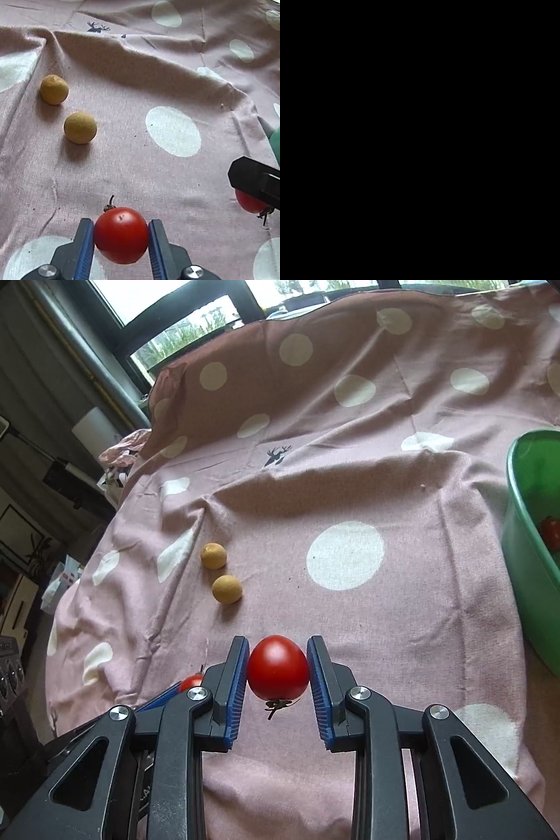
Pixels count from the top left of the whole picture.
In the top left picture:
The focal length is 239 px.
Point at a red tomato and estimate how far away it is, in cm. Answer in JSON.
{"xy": [121, 235], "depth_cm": 10.7}
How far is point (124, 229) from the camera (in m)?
0.11
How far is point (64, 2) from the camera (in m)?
0.34
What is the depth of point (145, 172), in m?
0.20
